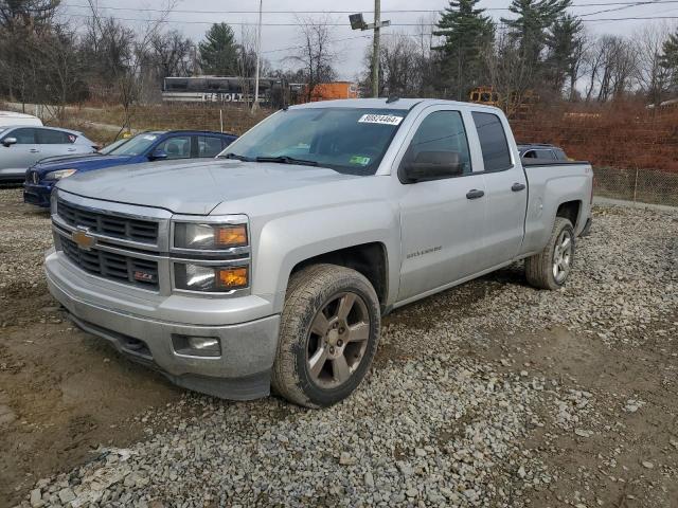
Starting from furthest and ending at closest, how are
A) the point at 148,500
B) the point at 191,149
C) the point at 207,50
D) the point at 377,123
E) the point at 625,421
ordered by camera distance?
the point at 207,50 > the point at 191,149 > the point at 377,123 > the point at 625,421 > the point at 148,500

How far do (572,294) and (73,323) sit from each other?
4856 mm

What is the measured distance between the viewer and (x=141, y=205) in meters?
2.72

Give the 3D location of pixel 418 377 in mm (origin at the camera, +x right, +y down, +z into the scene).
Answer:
(550, 849, 3711)

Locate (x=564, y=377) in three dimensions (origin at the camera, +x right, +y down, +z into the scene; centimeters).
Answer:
(161, 88, 386)

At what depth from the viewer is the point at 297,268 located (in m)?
3.12

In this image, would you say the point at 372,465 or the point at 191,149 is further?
the point at 191,149

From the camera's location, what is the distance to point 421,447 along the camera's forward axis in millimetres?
2928

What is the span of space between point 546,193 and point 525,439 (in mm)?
3024

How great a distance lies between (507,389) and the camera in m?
3.61

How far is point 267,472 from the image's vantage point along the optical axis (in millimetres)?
2664

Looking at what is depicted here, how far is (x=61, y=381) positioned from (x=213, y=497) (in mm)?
1541

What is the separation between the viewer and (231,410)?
3.19 metres

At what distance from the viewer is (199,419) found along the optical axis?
10.1ft

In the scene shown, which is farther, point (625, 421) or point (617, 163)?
point (617, 163)

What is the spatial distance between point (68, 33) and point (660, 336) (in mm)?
32208

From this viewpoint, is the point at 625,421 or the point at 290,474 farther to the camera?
the point at 625,421

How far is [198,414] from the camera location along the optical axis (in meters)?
3.13

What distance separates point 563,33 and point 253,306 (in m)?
50.9

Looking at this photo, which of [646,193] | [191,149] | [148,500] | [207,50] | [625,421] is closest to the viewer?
[148,500]

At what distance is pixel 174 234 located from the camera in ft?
8.57

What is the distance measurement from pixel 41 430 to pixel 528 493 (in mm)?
2545

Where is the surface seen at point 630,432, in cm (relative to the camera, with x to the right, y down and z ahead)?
(172, 105, 318)
